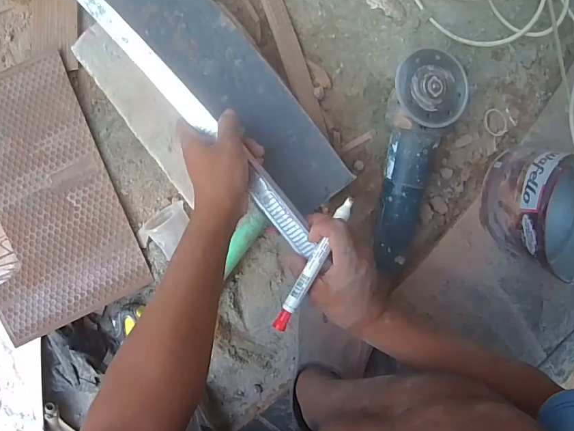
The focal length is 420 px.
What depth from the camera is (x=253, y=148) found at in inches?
17.57

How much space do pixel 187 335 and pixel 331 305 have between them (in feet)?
0.498

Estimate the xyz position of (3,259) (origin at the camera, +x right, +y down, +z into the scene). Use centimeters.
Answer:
(-42.3, 6.4, 52.5)

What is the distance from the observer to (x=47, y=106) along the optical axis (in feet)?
1.764

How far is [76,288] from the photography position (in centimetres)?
55.2

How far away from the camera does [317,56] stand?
1.861ft

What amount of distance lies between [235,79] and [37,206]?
33.7 cm

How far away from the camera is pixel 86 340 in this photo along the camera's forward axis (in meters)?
0.578

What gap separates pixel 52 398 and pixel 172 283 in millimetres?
484

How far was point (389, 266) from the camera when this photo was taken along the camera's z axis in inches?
21.68

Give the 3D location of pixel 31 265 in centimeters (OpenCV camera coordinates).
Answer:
(-36.6, 7.0, 52.4)

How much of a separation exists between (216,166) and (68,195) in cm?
29.1

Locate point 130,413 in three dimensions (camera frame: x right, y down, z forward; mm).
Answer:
(-117, 156, 285)

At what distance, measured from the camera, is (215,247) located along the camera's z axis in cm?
38.5

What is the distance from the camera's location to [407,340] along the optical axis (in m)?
0.411

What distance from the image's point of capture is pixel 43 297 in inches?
20.84

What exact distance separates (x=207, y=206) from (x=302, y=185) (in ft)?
0.511
